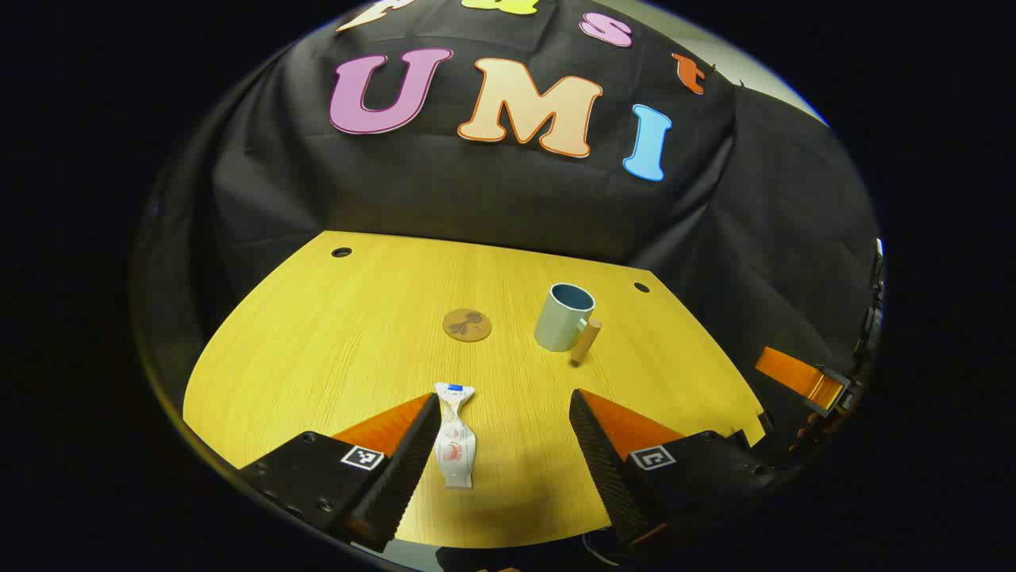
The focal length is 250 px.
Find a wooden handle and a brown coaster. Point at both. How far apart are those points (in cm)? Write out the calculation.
Wooden handle: at (590, 332), depth: about 32.4 cm
Brown coaster: at (463, 324), depth: about 40.4 cm
Difference across the image: about 18.3 cm
Depth difference = 40.4 - 32.4 = 8.0 cm
Straight-line distance = sqrt(difference across the image^2 + depth difference^2) = sqrt(18.3^2 + 8.0^2) = 20.0 cm
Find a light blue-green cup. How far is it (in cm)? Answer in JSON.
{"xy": [552, 332], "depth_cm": 37.7}
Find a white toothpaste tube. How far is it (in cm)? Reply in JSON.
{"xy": [456, 439], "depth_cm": 22.5}
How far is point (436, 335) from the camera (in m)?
0.371
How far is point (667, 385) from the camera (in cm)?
36.2
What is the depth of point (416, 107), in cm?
41.0
